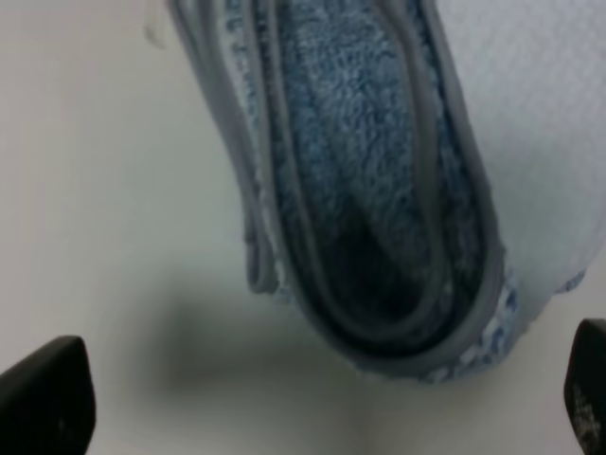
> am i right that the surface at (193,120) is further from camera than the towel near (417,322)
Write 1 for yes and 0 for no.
1
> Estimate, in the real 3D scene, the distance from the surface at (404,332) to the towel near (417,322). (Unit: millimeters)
Approximately 5 mm.
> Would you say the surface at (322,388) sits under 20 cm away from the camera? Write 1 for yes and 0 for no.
0
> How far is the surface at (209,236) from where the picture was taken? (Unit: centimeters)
About 23.2 cm from the camera.
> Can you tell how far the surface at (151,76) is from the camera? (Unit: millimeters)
Looks like 219 mm.
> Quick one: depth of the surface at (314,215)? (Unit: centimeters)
Its depth is about 18.3 cm.
